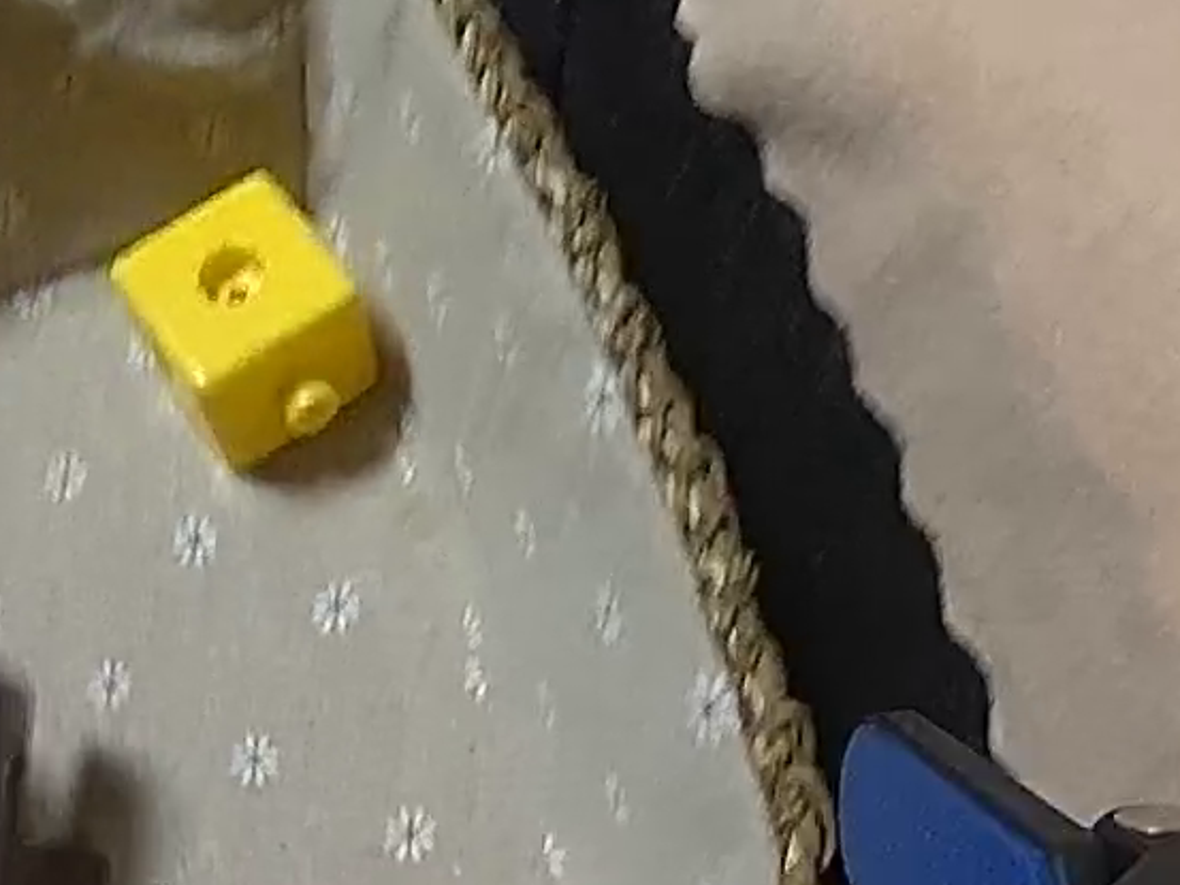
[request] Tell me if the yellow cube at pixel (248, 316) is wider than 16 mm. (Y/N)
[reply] Y
